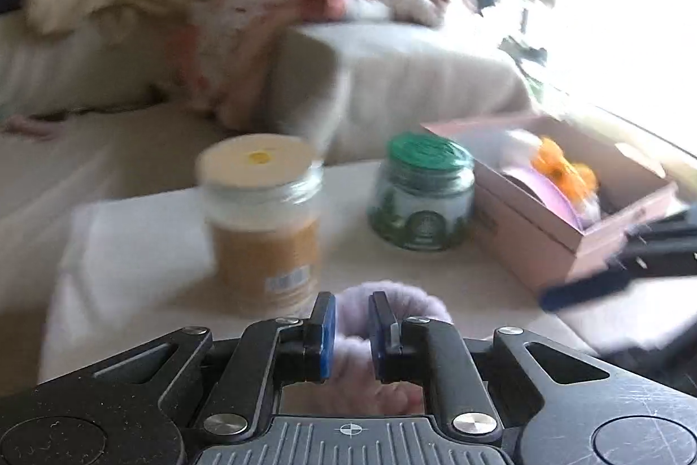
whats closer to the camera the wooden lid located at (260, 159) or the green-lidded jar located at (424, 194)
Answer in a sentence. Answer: Of the wooden lid located at (260, 159) and the green-lidded jar located at (424, 194), the camera is closer to the wooden lid.
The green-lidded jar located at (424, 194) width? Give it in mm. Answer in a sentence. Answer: A grasp on the green-lidded jar located at (424, 194) requires a jaw opening of about 75mm.
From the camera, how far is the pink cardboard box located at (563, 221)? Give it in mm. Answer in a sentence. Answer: The pink cardboard box located at (563, 221) has a depth from the camera of 264mm.
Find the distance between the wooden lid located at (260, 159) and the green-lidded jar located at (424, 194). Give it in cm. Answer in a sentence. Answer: Measured in 3D, the distance from the wooden lid located at (260, 159) to the green-lidded jar located at (424, 194) is 12.1cm.
